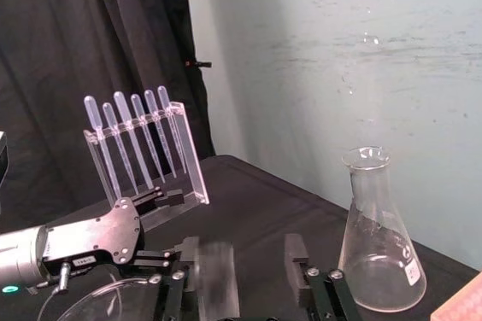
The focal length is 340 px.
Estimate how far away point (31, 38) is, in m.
1.040
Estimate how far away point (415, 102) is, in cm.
63.6
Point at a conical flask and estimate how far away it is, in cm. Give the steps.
Location: (379, 264)
Opposite edges: (346, 154), (394, 311)
Apparent size = √((394 − 346)² + (311 − 154)²) = 164 px
Real size ≈ 15.9 cm
Distance from the camera = focal length × real size / apparent size = 340 × 15.9 / 164 = 33.0 cm
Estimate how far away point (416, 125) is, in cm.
65.1
